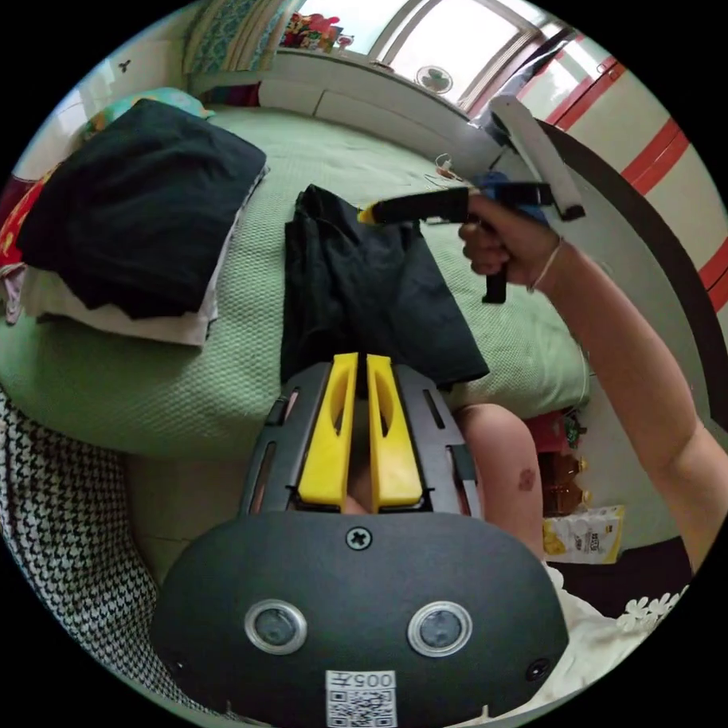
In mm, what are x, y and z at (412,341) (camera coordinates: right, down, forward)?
(70, -33, 314)

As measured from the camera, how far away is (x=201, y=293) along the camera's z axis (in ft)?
0.633

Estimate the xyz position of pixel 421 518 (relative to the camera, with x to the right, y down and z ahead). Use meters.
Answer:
(0.016, 0.041, 0.050)

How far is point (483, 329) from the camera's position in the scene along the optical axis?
405 mm

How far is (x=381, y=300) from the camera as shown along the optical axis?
0.322 meters

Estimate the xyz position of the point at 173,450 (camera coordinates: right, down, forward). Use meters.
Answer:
(-0.233, 0.103, 0.198)

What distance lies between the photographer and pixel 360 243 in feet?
1.158

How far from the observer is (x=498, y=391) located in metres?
0.372

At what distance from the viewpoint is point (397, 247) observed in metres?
0.386

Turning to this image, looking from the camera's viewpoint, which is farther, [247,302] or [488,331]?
[488,331]

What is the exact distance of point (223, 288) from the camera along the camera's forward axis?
25.7 centimetres

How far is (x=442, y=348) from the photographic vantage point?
0.323m

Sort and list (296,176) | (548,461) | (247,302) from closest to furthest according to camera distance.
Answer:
(247,302), (296,176), (548,461)

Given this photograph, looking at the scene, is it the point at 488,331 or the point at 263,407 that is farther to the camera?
the point at 488,331

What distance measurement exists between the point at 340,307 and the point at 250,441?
0.673 feet

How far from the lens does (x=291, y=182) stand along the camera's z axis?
1.267 ft

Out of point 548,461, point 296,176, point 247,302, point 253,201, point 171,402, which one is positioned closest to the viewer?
point 171,402

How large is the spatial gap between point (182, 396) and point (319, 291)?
213mm

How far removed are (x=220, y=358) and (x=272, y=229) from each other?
23.5 cm

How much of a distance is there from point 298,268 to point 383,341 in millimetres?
160

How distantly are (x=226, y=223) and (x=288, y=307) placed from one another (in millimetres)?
142

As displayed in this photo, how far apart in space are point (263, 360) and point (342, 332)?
0.104m
